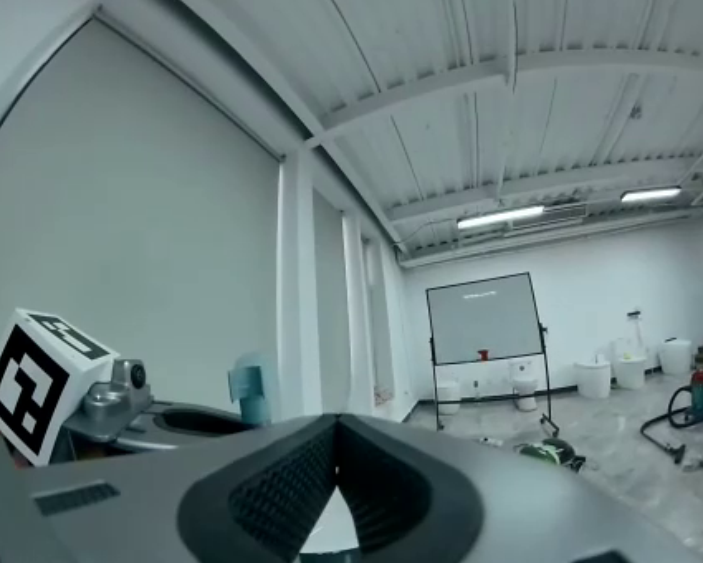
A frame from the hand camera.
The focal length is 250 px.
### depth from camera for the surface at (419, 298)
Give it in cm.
About 452.5 cm from the camera.

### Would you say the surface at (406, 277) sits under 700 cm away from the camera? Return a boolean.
true

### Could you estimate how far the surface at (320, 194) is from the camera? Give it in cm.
Close to 241.9 cm.

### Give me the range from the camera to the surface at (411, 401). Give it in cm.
377.5 cm from the camera.

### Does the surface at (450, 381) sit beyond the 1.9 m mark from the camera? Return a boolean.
true

